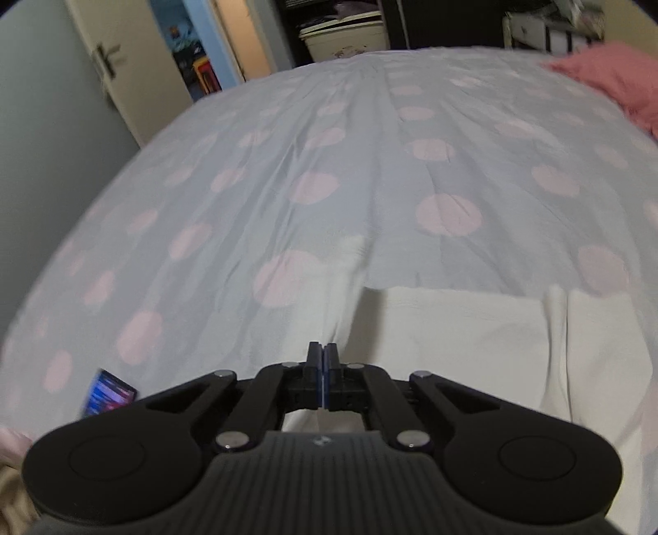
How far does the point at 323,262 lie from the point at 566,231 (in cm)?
26.5

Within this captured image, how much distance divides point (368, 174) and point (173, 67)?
233.9cm

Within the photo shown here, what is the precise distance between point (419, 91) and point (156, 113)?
1.88 meters

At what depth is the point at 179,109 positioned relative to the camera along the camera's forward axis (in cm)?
189.4

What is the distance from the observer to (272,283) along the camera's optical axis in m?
0.30

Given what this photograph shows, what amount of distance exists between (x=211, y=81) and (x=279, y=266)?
3.76 meters

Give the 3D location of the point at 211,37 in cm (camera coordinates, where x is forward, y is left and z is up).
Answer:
(238.7, 126.4, 260.0)

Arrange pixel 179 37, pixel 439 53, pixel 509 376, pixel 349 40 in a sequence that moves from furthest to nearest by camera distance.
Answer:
pixel 179 37 → pixel 349 40 → pixel 439 53 → pixel 509 376

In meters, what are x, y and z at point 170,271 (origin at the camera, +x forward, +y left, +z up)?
(0.357, 0.201, 0.007)

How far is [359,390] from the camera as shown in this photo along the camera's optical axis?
0.09 meters

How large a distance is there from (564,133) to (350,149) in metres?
0.38

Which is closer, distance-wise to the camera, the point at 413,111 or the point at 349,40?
the point at 413,111

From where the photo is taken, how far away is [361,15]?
1.48 meters

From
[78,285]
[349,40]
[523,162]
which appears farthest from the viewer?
[349,40]

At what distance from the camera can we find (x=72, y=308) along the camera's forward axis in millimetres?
383

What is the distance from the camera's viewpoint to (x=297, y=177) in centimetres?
41.9

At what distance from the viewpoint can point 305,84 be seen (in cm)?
77.7

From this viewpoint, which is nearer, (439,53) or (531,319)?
(531,319)

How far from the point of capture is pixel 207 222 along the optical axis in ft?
1.33

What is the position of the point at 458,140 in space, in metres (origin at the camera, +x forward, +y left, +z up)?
(0.396, -0.195, 0.203)

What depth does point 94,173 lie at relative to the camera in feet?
4.27

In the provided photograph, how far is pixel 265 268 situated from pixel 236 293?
0.04 m

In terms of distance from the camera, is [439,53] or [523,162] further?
[439,53]
